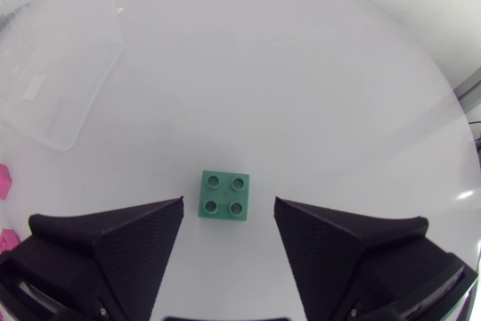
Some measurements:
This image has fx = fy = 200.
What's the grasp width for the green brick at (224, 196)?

3.2 cm

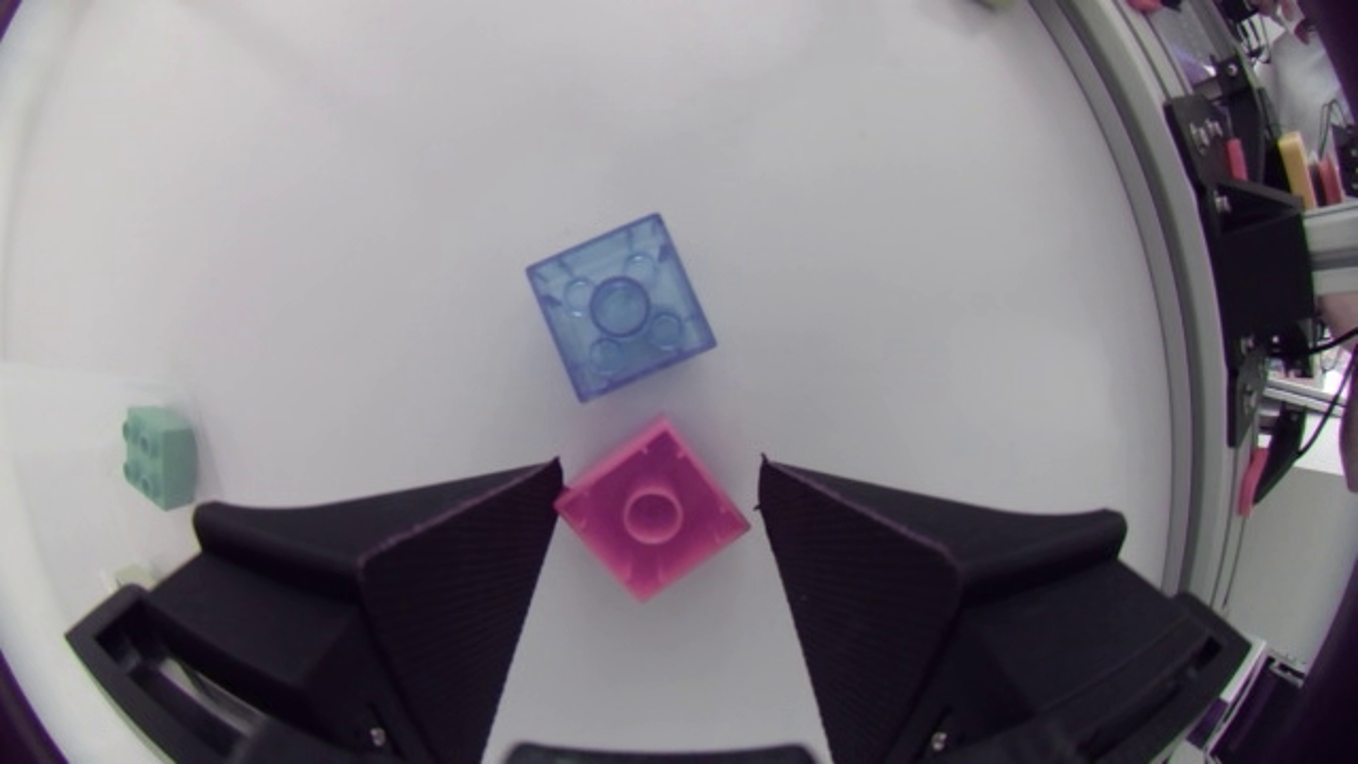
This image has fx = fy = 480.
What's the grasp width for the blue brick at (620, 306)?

3.1 cm

